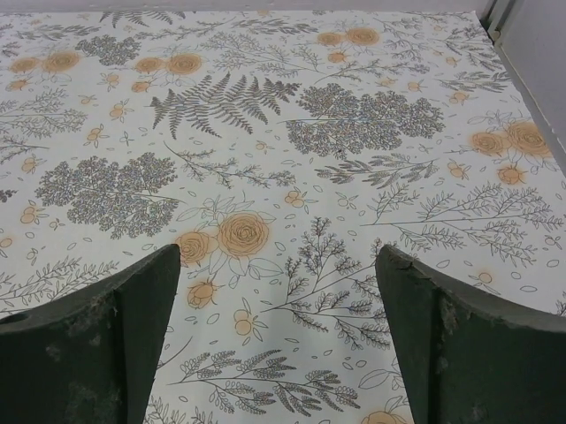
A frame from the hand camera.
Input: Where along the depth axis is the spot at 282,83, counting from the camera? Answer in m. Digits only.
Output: 0.371
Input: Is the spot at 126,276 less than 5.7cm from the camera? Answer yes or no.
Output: no
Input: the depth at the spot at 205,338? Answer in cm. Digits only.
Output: 22.7
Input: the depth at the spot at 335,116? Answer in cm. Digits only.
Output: 34.2
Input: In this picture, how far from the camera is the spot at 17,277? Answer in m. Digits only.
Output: 0.253
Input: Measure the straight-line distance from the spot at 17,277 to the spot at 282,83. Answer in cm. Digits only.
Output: 29.6
